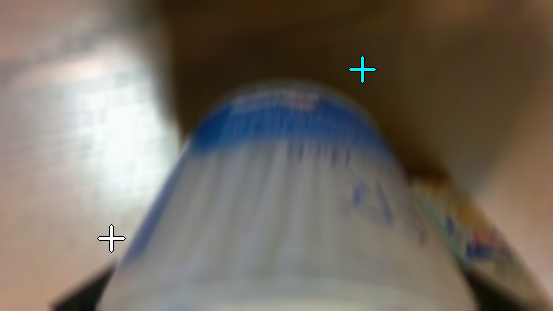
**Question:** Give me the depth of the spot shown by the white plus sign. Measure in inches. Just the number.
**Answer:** 5.7

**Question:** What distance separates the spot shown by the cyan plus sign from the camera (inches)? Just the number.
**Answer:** 4.6

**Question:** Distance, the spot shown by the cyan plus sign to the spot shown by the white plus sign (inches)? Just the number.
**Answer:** 4.6

